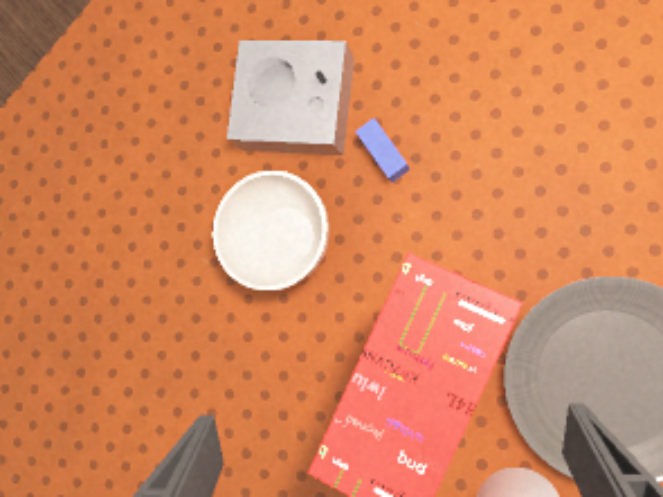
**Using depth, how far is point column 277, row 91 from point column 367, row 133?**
Roughly 3.6 inches

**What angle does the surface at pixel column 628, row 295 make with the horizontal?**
Roughly 27 degrees

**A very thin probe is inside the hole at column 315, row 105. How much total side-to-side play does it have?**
Roughly 0.6 inches

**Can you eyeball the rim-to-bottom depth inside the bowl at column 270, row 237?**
Roughly 1.4 inches

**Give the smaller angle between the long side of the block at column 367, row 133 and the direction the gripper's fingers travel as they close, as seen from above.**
Roughly 58 degrees

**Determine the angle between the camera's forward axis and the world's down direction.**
Roughly 18 degrees

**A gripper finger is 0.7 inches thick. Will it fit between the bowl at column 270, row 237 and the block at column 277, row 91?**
Yes

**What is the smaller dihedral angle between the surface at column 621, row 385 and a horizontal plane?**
Roughly 0 degrees

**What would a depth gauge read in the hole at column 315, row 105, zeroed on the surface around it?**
Roughly 0.2 inches

